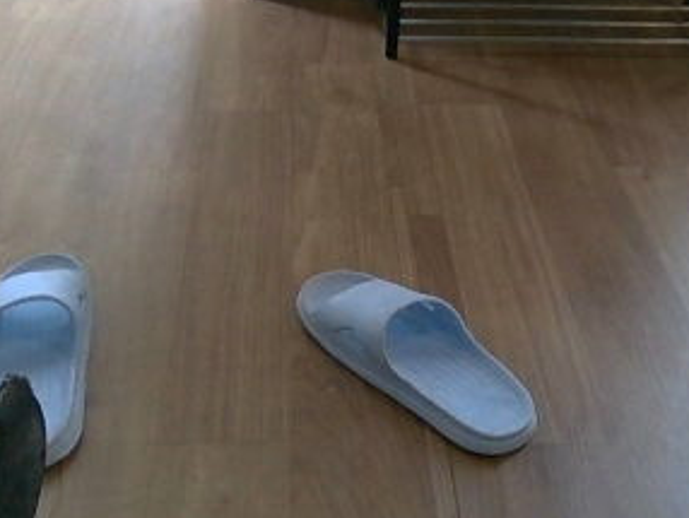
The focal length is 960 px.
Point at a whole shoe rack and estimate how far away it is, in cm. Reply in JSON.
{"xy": [680, 15], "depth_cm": 147.7}
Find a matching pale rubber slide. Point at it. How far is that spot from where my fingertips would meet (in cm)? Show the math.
Where the fingertips would meet: pixel (423, 410), depth ≈ 10.2 cm
Matching pale rubber slide: pixel (405, 340), depth ≈ 79.0 cm
Ahead = object depth - fingertip depth = 79.0 - 10.2 = 68.8 cm
Right of the fingertips ≈ 4.6 cm
Down from the fingertips ≈ 8.8 cm
Total distance = √(ahead² + right² + down²) = √(68.8² + 4.6² + 8.8²) = 69.5 cm
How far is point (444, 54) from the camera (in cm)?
134.9
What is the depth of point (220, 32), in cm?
140.5
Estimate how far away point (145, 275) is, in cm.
91.0
